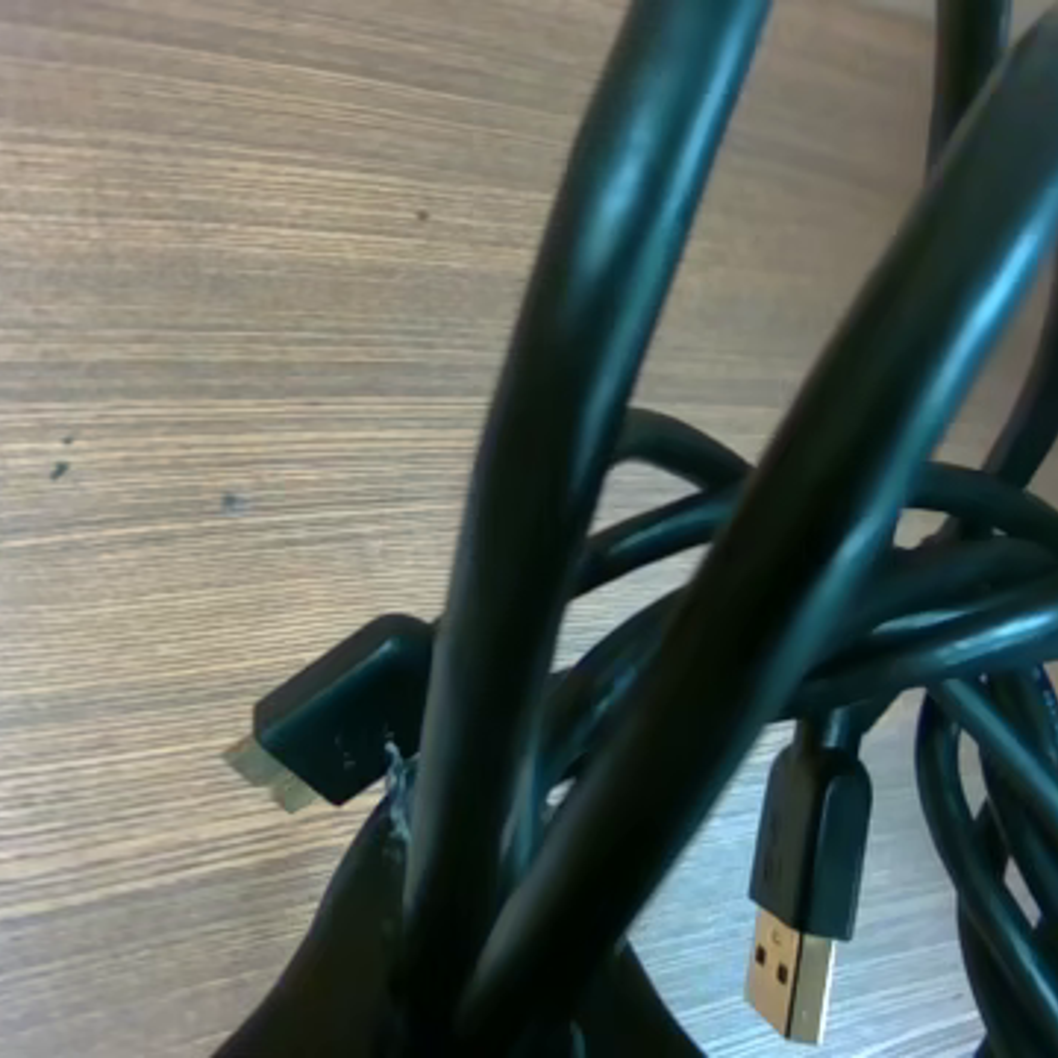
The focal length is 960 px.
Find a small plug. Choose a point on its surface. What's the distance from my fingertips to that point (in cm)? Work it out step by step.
Where the fingertips would meet: pixel (465, 869), depth ≈ 9.5 cm
Small plug: pixel (815, 809), depth ≈ 11.0 cm
Ahead = object depth - fingertip depth = 11.0 - 9.5 = 1.5 cm
Right of the fingertips ≈ 4.1 cm
Down from the fingertips ≈ -0.1 cm
Distance = √(ahead² + right² + down²) = √(1.5² + 4.1² + (-0.1)²) = 4.4 cm
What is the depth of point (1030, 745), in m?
0.11
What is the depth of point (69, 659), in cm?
28.7
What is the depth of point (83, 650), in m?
0.29
